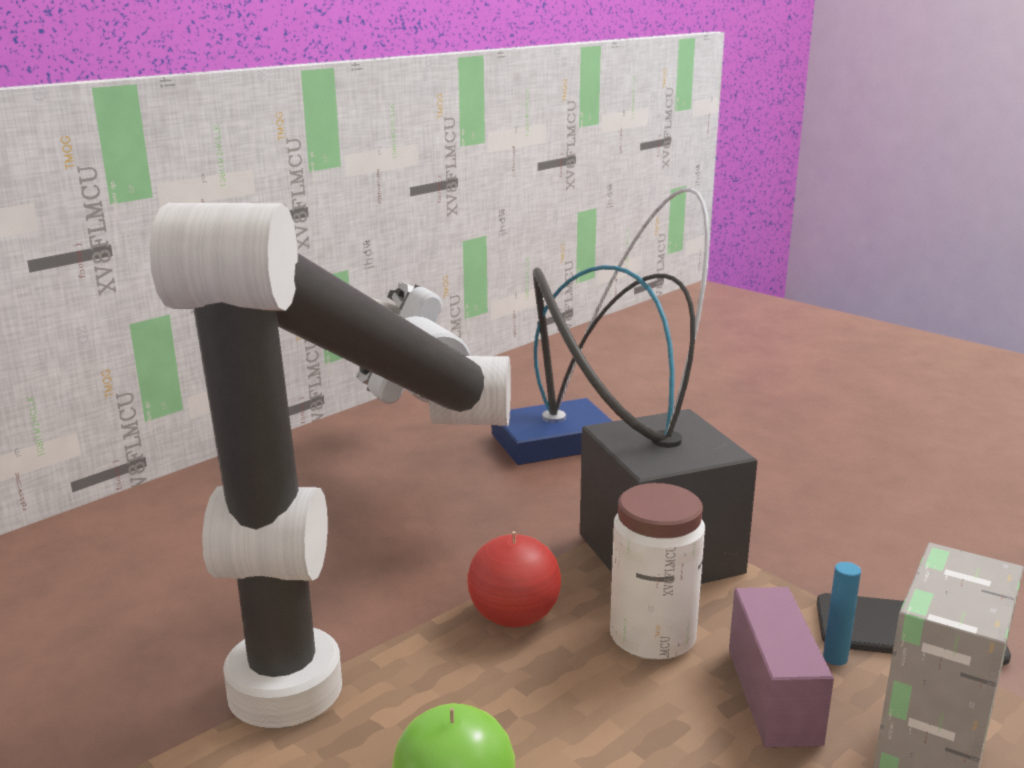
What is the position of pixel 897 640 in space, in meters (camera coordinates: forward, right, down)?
(0.621, 0.239, 0.159)

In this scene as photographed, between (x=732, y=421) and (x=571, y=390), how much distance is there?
218 mm

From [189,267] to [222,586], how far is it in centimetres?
40.9

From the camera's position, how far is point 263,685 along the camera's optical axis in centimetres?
72.7

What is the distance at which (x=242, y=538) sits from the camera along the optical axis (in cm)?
68.6

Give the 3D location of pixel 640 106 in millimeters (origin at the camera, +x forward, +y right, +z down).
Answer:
(1542, 198, -427)

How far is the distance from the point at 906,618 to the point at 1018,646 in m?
0.28

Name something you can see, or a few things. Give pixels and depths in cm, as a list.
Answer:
- block (780,668): 70.0 cm
- jar (656,570): 76.7 cm

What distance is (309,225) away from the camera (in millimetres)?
1161

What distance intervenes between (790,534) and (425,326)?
418 millimetres

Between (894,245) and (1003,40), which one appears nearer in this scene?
(1003,40)

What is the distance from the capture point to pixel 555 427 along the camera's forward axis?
114.6cm

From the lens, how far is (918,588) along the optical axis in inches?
25.08

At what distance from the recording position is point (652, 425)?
0.94 meters

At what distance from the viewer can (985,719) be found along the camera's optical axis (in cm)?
60.8

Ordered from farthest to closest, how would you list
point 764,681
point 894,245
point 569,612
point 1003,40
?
point 894,245, point 1003,40, point 569,612, point 764,681

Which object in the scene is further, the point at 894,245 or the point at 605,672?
the point at 894,245

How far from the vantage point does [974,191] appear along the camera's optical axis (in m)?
3.58
